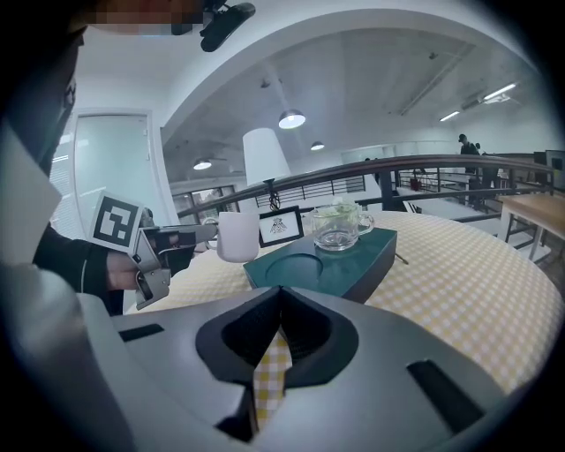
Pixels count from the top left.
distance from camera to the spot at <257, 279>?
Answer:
Approximately 170 millimetres.
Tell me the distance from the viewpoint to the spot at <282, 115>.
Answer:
Approximately 1951 millimetres.
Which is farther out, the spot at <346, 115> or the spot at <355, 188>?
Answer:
The spot at <355, 188>.
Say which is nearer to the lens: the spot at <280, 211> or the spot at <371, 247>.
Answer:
The spot at <371, 247>.
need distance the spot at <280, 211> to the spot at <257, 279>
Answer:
Approximately 271 millimetres.
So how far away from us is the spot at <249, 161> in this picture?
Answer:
Approximately 403 millimetres.
